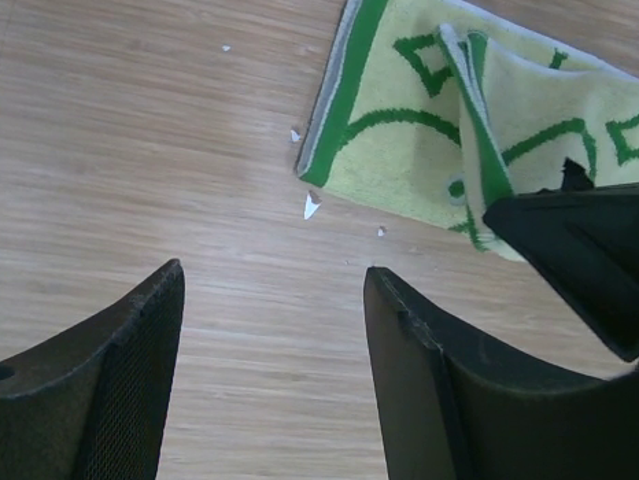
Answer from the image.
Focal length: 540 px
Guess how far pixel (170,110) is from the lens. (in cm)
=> Maybe 27.9 cm.
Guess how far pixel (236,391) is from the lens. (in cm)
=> Maybe 33.2 cm.
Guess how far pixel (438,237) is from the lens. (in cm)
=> Maybe 33.8 cm.
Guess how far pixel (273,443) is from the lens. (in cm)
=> Maybe 34.8 cm.
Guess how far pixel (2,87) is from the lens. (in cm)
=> Maybe 25.6 cm.
